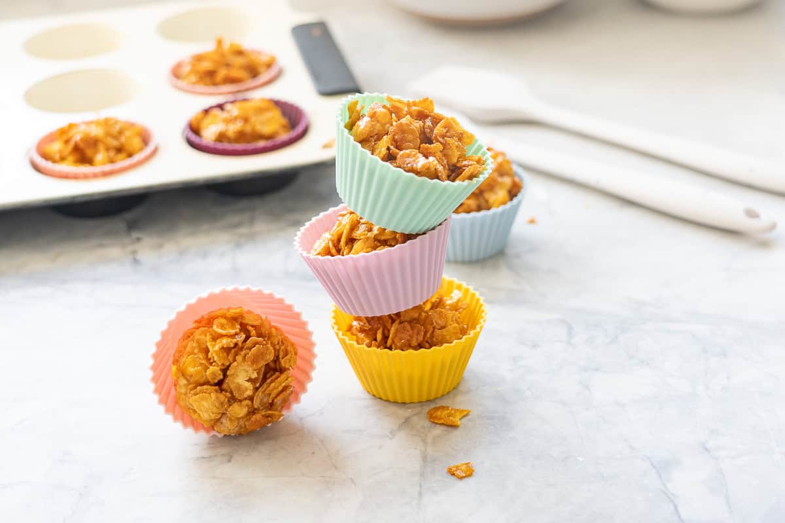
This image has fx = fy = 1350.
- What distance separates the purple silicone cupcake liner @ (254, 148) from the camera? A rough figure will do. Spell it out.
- seven hundred forty millimetres
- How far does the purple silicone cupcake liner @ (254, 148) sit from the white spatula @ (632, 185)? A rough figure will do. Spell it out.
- two hundred seven millimetres
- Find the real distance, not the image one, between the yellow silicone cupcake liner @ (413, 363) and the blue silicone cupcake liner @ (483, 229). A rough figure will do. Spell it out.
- one hundred twenty-one millimetres
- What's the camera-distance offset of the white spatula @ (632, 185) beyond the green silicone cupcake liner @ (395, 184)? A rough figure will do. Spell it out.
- one hundred eighty-five millimetres
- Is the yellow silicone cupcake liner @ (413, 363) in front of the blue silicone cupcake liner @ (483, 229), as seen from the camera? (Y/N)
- Y
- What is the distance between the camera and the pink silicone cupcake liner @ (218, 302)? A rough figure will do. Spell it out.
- five hundred ninety-seven millimetres
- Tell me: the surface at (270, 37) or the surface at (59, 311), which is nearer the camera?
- the surface at (59, 311)
